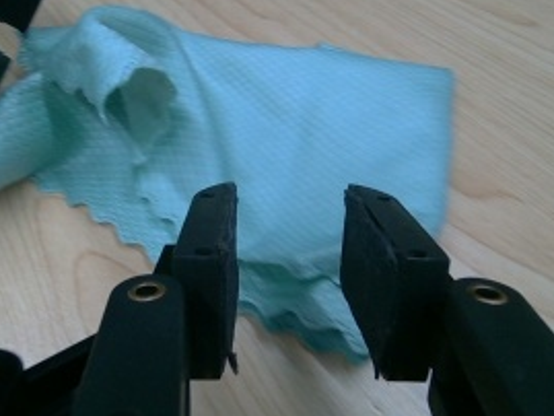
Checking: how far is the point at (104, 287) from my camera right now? 13.7 centimetres.
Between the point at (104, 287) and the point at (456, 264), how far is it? 11.2 centimetres.
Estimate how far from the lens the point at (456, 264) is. 14.6 centimetres.
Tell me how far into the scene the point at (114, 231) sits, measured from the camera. 14.8 centimetres.
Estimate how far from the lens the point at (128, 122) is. 14.8 centimetres.
